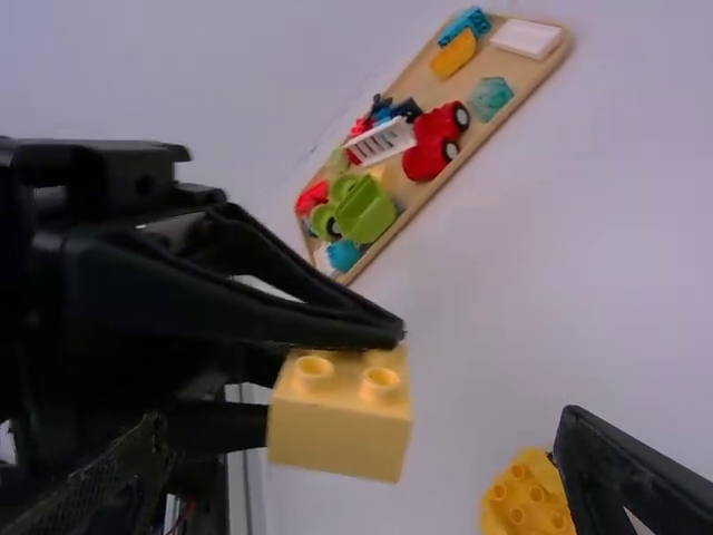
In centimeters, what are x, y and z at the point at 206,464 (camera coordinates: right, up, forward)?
(-15.3, -19.4, 43.9)

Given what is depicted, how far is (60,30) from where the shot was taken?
2.081 ft

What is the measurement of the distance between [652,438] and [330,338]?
0.217 m

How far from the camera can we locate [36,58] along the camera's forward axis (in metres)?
0.647

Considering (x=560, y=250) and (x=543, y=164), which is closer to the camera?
(x=560, y=250)

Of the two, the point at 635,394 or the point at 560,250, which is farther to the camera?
the point at 560,250

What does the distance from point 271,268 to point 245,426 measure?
0.161 ft

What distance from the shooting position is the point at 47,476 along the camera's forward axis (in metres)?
0.065

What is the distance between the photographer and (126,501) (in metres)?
0.083

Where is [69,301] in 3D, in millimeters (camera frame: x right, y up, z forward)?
(-68, -7, 102)

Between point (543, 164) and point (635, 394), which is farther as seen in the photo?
point (543, 164)

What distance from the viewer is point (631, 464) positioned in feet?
0.224

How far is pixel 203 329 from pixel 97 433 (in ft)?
0.140

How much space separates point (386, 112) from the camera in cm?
57.5

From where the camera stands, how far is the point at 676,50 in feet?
1.096

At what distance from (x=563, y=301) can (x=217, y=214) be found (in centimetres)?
25.1

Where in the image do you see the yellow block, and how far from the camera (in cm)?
(340, 428), 9.8 cm

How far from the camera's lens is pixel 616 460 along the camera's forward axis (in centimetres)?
7.2
